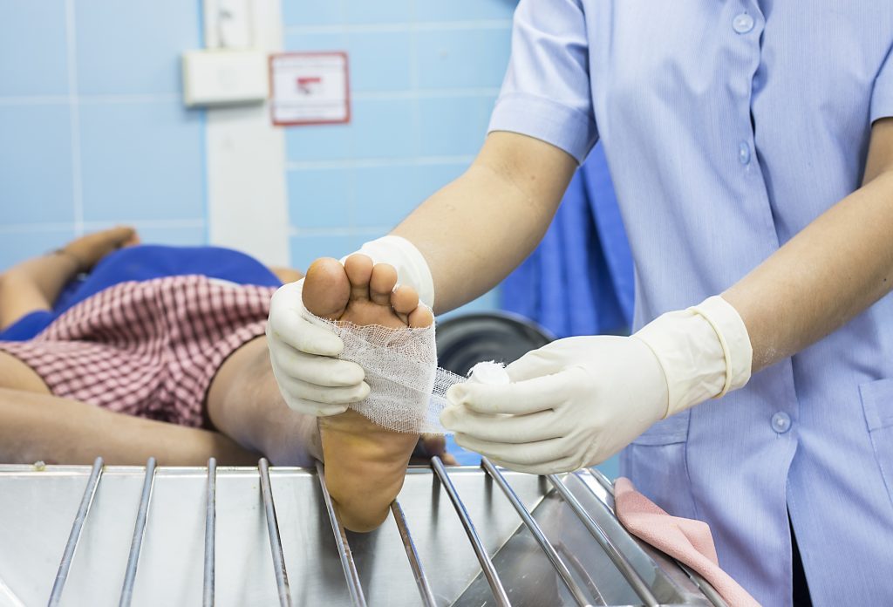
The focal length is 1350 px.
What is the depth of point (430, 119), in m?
2.093
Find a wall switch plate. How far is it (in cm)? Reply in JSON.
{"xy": [225, 78], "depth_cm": 200.3}
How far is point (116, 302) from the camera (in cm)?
144.7
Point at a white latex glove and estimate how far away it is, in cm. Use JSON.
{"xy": [601, 390], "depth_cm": 89.1}
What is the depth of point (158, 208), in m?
2.063
